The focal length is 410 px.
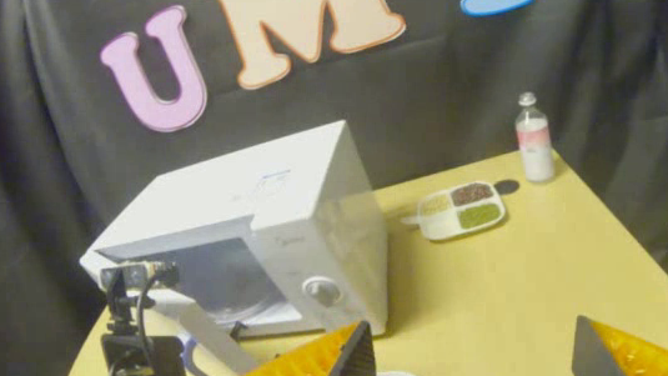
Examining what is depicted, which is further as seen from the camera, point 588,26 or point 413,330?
point 588,26

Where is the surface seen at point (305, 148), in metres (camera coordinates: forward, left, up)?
(0.608, 0.045, 0.067)

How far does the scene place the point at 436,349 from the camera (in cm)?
47.5

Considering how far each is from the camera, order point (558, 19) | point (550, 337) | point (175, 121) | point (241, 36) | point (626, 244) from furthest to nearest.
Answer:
point (175, 121), point (241, 36), point (558, 19), point (626, 244), point (550, 337)

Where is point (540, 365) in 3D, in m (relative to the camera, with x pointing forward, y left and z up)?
(0.378, -0.218, -0.241)

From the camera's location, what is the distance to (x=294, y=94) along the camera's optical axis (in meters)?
0.844

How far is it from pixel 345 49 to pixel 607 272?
0.666 meters

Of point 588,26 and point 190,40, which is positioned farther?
point 190,40

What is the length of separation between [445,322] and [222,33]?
0.759 m

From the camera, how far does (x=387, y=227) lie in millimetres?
780

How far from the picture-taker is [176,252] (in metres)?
0.754

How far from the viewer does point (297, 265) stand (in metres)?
0.467

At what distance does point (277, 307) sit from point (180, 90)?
23.56 inches

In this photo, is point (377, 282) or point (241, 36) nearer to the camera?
point (377, 282)

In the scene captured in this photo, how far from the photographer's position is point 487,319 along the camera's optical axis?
480 millimetres

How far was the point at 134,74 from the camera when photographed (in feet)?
2.887

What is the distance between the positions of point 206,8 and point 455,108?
1.998 feet

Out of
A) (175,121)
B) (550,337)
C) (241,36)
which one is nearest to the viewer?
(550,337)

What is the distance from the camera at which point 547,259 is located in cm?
52.5

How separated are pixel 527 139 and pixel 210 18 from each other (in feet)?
2.375

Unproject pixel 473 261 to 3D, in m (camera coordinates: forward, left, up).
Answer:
(0.595, -0.214, -0.135)

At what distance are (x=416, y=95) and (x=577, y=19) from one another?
1.297 ft

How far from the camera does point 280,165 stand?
57.6cm
